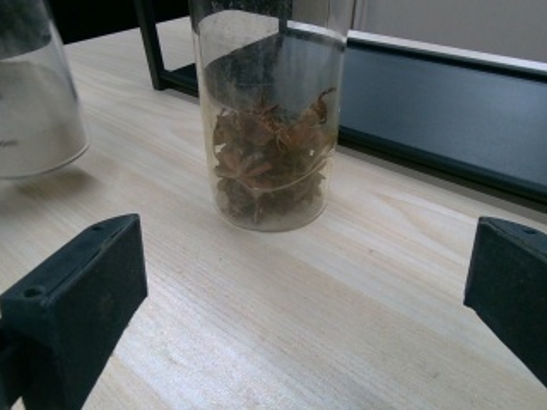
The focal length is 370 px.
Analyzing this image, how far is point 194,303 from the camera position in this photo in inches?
6.07

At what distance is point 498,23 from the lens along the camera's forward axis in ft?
4.353

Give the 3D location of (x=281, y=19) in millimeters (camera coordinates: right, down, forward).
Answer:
(3, -69, 137)

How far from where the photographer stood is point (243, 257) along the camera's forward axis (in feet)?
0.574

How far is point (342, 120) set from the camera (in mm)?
274

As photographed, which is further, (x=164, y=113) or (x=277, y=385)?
(x=164, y=113)

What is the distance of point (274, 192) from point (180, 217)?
0.056 metres

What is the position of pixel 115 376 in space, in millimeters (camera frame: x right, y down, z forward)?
(-56, 61, 130)

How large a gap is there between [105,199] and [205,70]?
101 mm

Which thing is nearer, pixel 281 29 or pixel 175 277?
pixel 281 29

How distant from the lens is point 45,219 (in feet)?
0.641

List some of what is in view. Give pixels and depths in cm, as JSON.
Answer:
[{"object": "star anise jar", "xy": [270, 128], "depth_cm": 16.0}]

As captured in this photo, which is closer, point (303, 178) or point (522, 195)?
point (303, 178)

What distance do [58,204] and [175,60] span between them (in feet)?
0.833

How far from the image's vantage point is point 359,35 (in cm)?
49.4

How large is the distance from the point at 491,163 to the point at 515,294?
18.3 centimetres

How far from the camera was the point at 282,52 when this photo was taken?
0.145 m

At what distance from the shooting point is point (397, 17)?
1.520 metres
